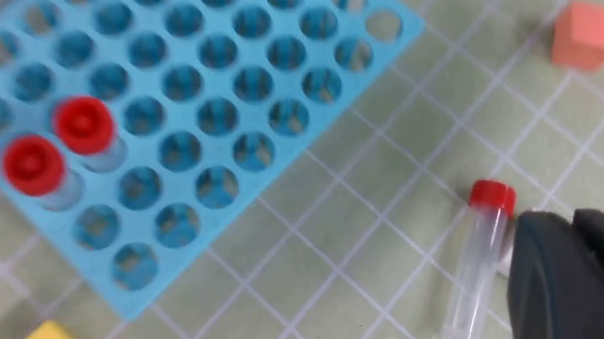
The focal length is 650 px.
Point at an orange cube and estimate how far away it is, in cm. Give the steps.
Position in the image: (586, 35)
Opposite edges: (581, 69), (589, 2)
Apparent size = √((589 - 581)² + (69 - 2)²) = 67 px
True size ≈ 5.3 cm
Distance = focal length × true size / apparent size = 650 × 5.3 / 67 = 51.4 cm
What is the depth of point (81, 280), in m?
0.430
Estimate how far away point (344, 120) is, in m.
0.496
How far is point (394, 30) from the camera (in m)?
0.513
